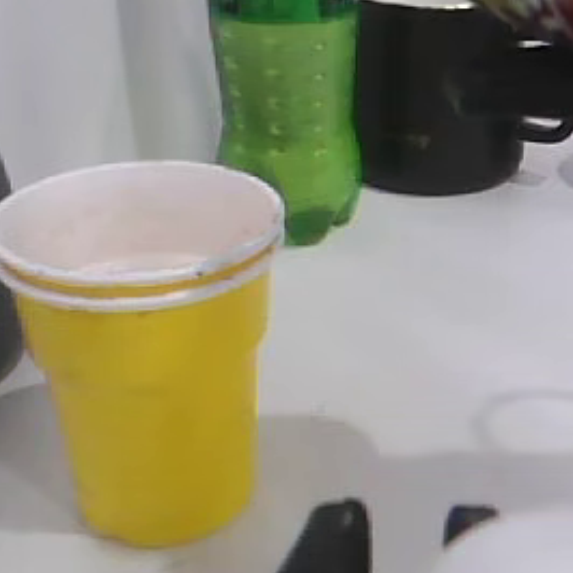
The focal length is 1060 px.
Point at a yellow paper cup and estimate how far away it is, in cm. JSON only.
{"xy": [145, 356], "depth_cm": 24.2}
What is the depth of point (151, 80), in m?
0.488
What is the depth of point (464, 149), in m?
0.477
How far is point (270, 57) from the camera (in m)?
0.403
